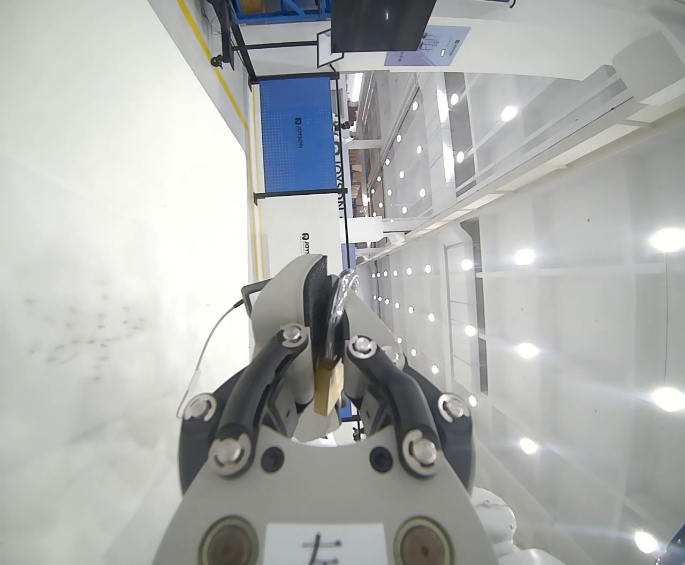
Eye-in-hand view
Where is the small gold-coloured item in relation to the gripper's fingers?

Between the fingers

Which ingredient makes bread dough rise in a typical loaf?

Yeast

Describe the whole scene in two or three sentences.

A grey and black robot gripper is holding a small item with a shiny part and a gold-coloured part. Behind it is a large, bright indoor hall that appears turned on its side, with a pale floor on the left and many ceiling lights on the right. Blue and white panels, a dark screen and a yellow floor line can be seen in the background.

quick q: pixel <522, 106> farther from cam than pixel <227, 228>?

yes

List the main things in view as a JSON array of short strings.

["robot gripper", "small shiny and gold-coloured item", "blue panel", "white panel", "dark screen", "yellow floor line", "ceiling lights", "pale floor"]

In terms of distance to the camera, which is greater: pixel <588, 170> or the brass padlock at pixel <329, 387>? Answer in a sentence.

Pixel <588, 170> is the more distant one.

